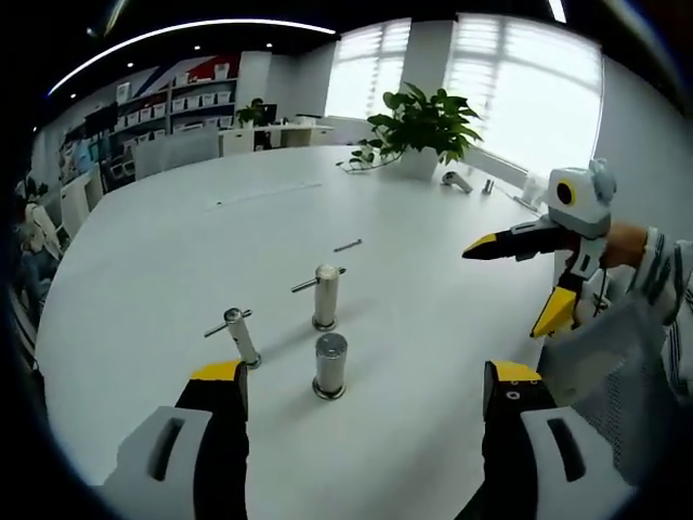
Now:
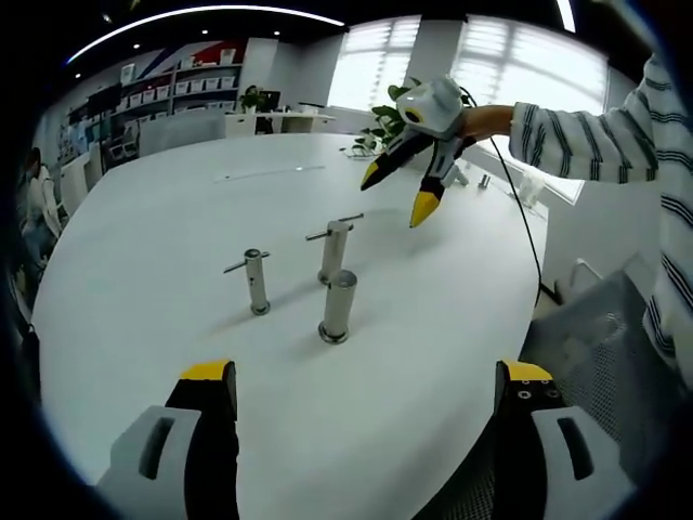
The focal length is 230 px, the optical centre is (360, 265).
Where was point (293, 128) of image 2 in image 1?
[292, 141]
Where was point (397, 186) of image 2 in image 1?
[398, 201]
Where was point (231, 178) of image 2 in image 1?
[223, 204]
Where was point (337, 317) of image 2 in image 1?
[330, 377]
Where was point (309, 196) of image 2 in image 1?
[303, 222]
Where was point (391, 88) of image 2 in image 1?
[386, 95]
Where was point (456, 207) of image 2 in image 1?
[458, 218]
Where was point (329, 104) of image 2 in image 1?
[327, 114]
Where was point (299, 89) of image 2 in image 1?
[295, 100]
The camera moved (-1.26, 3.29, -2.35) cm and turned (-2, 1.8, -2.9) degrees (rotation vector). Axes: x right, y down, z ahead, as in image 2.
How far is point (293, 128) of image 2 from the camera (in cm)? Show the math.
In image 1: (292, 141)
Lens distortion: too large to triangulate
Estimated depth: about 296.5 cm
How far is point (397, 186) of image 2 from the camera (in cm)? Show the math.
In image 1: (398, 201)
Lens distortion: small
Corrected for the turn = (398, 201) rotated by (2, -1.8, 2.9) degrees = (394, 194)
Shift in y = 194 - 186 = 8 px, too small to triangulate
Estimated depth: about 55.2 cm
